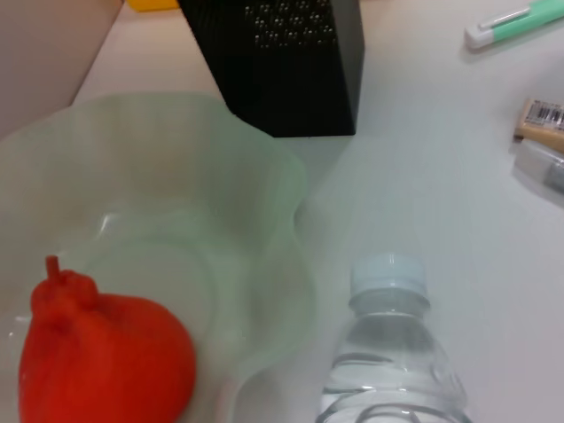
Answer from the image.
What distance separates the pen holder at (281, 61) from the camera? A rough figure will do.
Approximately 27 cm
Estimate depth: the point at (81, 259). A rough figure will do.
Approximately 32 cm
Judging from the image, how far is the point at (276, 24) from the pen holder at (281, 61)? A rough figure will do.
Approximately 2 cm
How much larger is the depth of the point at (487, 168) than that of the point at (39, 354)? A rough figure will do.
Approximately 6 cm
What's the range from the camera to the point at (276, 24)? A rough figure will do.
Approximately 25 cm
